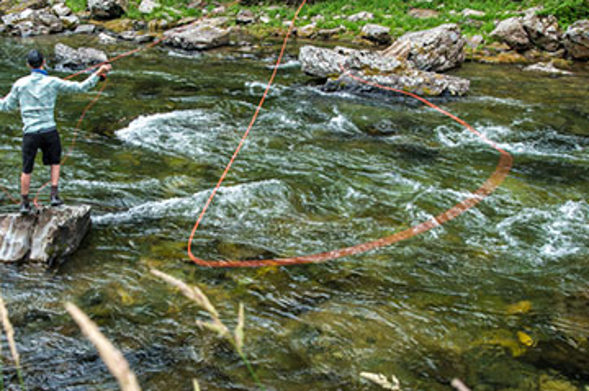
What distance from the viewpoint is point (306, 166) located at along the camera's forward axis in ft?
28.3

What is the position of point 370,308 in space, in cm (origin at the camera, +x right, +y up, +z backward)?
(68, -107, -509)

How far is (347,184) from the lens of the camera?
26.5 feet

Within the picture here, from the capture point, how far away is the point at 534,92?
1320 cm

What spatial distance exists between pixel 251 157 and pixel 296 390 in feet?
17.4

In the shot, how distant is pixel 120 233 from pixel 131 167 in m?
2.28

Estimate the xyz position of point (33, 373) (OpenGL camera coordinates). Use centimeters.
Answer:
(-203, -139, -378)

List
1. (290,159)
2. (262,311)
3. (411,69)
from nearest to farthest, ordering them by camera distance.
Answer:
(262,311) → (290,159) → (411,69)

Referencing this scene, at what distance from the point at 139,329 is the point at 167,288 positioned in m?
0.73

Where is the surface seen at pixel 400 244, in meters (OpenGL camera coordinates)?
(1.19, -0.59, -6.41)

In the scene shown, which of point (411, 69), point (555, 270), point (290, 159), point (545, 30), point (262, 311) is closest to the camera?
point (262, 311)

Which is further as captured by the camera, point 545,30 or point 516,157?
point 545,30

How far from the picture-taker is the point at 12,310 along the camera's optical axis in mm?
4478

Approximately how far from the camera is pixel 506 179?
338 inches

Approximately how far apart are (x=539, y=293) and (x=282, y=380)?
9.69ft

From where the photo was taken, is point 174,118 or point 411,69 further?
point 411,69

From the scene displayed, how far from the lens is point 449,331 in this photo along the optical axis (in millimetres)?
4862

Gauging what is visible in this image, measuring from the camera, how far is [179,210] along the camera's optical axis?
675cm

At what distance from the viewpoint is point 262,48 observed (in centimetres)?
1742

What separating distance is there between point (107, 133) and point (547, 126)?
332 inches

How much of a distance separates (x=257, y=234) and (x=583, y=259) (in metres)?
3.62

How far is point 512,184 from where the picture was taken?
841 centimetres
